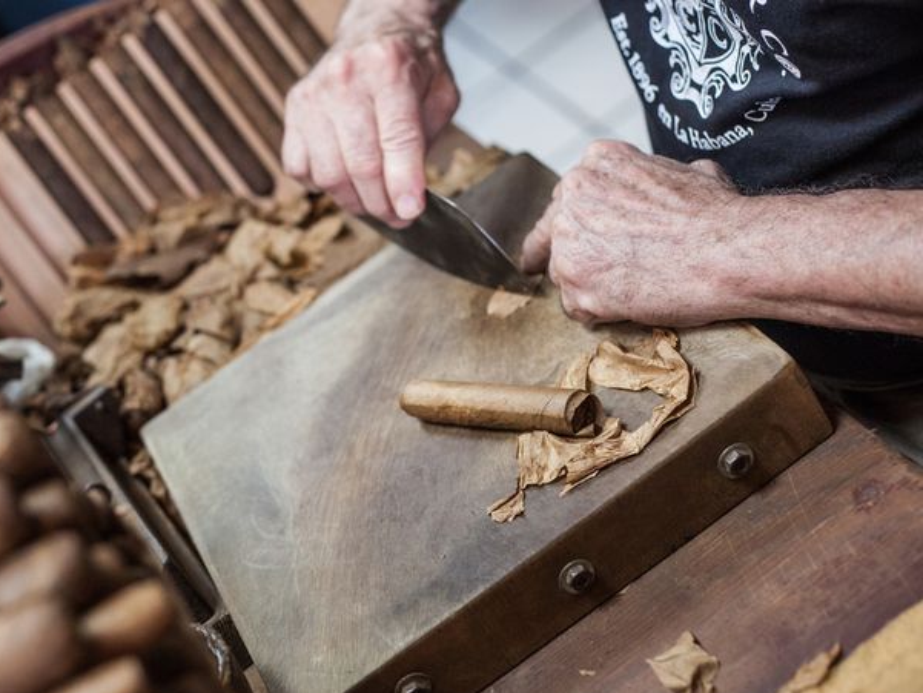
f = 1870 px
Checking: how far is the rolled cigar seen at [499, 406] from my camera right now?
~38.2 inches

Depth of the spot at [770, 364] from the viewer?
~36.7 inches

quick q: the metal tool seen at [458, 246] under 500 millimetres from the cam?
No

